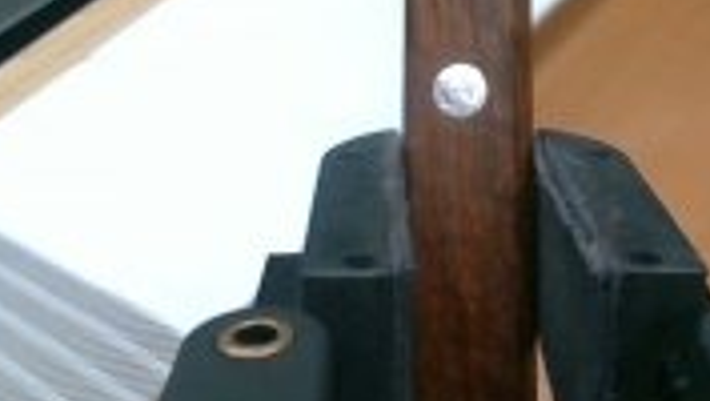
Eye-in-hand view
Query: What's the as-the-crow-flies distance from the surface at [102, 58] to the wooden handle at [471, 182]? (in centimeters) Number only.
Result: 36.5
Query: What's the camera depth reading for the wooden handle at [471, 182]? (in centimeters) Number only.
Result: 10.3
Query: What depth does the camera see the surface at [439, 2] at? (in centimeters) Number only.
Result: 10.8
Query: From the camera, how far is the surface at [142, 162]? (in centimeters) Number only.
Result: 35.3
